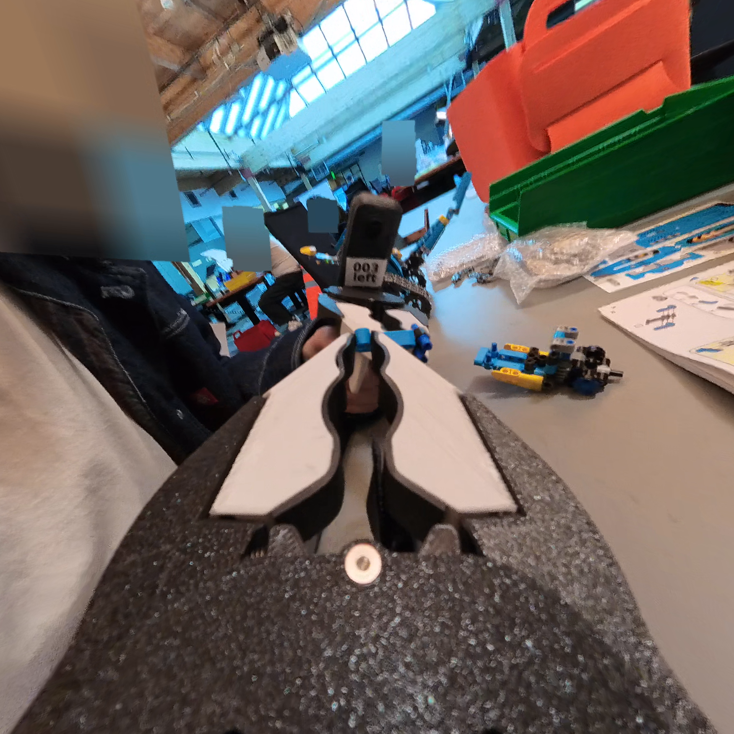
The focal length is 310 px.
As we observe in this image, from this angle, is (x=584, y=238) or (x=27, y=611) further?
(x=584, y=238)

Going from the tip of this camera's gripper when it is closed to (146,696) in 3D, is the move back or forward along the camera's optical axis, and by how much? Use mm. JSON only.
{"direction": "back", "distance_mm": 114}

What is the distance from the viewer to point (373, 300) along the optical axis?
0.864 feet

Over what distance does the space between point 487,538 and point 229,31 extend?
562.7 cm

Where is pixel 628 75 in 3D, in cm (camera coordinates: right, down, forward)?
(42.5, -47.5, 50.1)

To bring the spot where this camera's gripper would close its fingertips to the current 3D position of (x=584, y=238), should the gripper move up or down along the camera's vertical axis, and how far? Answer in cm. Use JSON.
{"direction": "up", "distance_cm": 12.9}

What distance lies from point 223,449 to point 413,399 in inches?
2.12

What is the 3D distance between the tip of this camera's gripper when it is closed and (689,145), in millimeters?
508

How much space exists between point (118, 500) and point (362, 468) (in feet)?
0.684

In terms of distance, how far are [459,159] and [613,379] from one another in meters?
2.775

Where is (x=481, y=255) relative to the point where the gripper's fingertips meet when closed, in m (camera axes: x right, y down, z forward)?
(0.205, -0.183, 0.395)

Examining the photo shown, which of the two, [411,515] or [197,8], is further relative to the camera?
[197,8]

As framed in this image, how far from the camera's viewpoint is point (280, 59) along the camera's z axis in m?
3.659

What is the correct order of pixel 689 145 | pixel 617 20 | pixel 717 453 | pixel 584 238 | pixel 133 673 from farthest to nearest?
pixel 617 20 > pixel 689 145 > pixel 584 238 > pixel 717 453 > pixel 133 673

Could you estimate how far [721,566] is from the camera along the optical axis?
131 millimetres

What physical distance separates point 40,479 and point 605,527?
0.362 metres

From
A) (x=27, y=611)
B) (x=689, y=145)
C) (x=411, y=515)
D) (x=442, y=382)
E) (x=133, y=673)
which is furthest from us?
(x=689, y=145)

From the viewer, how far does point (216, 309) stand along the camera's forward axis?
4.253 meters

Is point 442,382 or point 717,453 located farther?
point 717,453

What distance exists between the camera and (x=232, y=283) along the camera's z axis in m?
3.404

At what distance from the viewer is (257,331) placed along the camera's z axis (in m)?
3.264

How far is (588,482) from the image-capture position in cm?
18.1

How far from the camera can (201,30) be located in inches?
142.64

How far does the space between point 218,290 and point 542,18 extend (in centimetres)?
399.6

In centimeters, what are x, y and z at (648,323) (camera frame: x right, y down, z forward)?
(23.3, -3.6, 25.5)

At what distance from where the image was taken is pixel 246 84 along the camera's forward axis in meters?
4.107

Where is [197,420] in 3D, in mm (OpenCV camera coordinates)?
(-190, 60, 344)
